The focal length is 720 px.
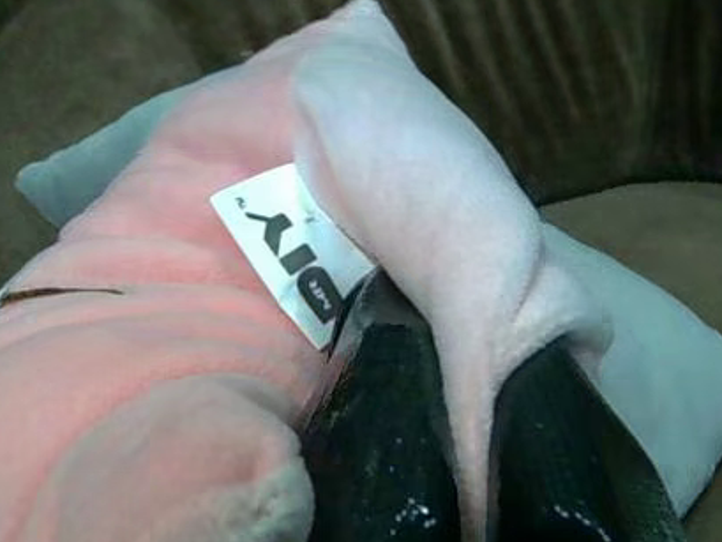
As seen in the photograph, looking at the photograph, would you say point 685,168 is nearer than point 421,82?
No

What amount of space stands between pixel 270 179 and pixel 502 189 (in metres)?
0.047

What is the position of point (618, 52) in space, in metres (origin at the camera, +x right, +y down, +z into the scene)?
(0.218, -0.186, 0.603)

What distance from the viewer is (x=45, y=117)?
499mm

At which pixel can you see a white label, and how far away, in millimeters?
[286,251], 111 millimeters

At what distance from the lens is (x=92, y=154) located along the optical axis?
0.463m

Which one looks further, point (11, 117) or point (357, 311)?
point (11, 117)

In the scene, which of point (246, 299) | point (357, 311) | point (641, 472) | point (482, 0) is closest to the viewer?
point (641, 472)

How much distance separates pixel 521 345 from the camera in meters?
0.069

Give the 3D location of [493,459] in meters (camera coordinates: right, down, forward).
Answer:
(0.011, 0.016, 0.064)

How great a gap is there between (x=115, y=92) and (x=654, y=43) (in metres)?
0.434

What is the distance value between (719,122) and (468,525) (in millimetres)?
634

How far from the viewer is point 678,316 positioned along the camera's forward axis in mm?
422

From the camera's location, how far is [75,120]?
0.505 m

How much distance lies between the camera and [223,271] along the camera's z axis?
117 mm

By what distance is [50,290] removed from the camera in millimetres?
122

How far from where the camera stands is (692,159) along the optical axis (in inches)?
25.23

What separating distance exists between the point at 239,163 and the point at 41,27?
0.475 m
